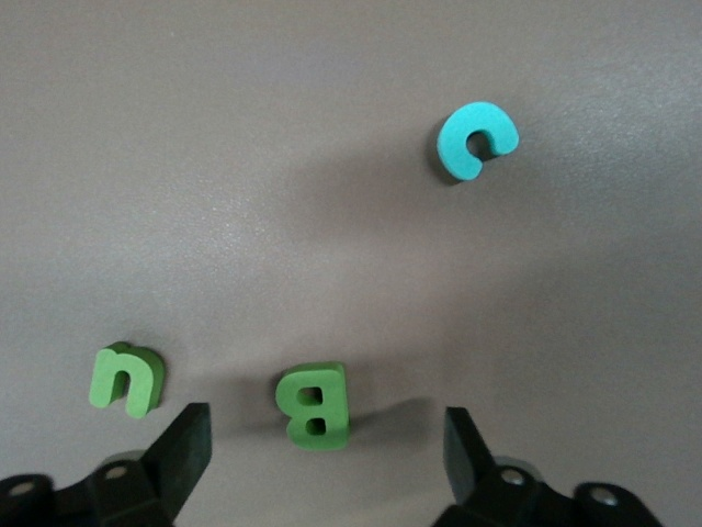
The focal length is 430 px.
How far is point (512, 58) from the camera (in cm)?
14.3
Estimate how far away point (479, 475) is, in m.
0.113
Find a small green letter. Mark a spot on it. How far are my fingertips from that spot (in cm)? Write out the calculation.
Where the fingertips would meet: at (327, 429), depth ≈ 16.4 cm
Small green letter: at (310, 392), depth ≈ 16.1 cm
Ahead = object depth - fingertip depth = 16.1 - 16.4 = -0.3 cm
Right of the fingertips ≈ -0.6 cm
Down from the fingertips ≈ -1.5 cm
Distance = √(ahead² + right² + down²) = √((-0.3)² + (-0.6)² + (-1.5)²) = 1.6 cm
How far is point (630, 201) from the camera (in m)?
0.148
